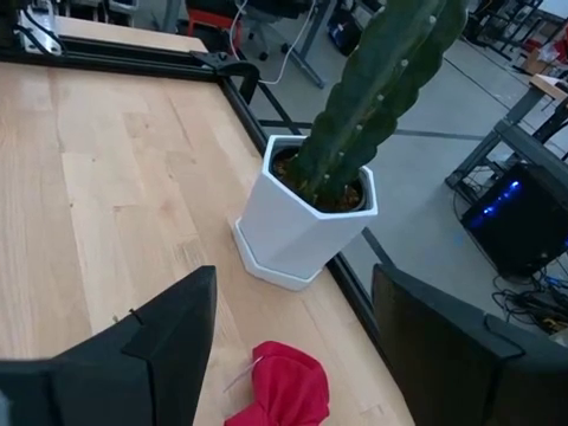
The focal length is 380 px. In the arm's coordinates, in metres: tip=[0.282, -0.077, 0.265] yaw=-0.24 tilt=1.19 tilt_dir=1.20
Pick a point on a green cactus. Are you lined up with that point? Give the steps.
Green cactus: at (413, 30)
Where the gripper would land if it went straight down: below the picture
Error right in the picture ≈ 0.107 m
Error up in the picture ≈ 0.243 m
Picture right, in the arm's axes = (cos(yaw), sin(yaw)) = (cos(-0.24), sin(-0.24)) = (0.971, -0.238)
Picture up, in the arm's axes = (-sin(yaw), cos(yaw)) = (0.238, 0.971)
Move = error right · picture right + error up · picture up = 0.107 · (0.971, -0.238) + 0.243 · (0.238, 0.971) = (0.162, 0.210) m
Goal = tip + move = (0.282, -0.077) + (0.162, 0.210) = (0.444, 0.133) m
Length of the move = √(0.162² + 0.210²) = 0.265 m
Lined up (within 0.02 m)? 0.265 ≥ 0.02, so no
